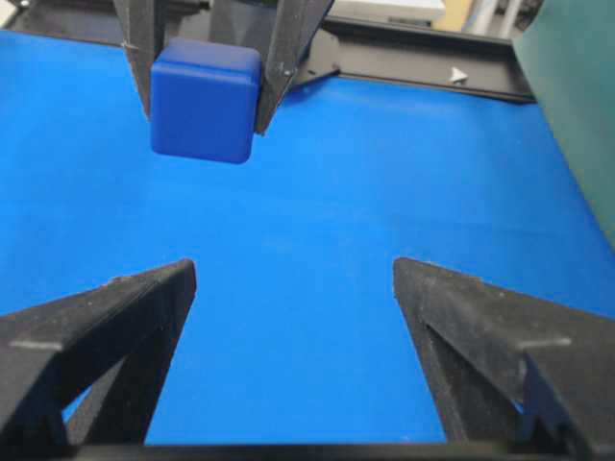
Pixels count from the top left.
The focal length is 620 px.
### Let me know how far beyond pixel (x=263, y=435) pixel (x=355, y=278) sits along the viewing direction. Use mm. Just the number.
120

### For this image, determine the depth of pixel (x=216, y=27). Use mm. Just the number.
725

### How far off is pixel (x=330, y=409) from whoever took this picture? Use mm. Just the number.
431

### Where along the depth axis is pixel (x=342, y=207), counting from the camera? Use mm. Just the number.
591

### Distance of pixel (x=355, y=278) relative to pixel (x=250, y=160)? Use mm. Just the number.
174

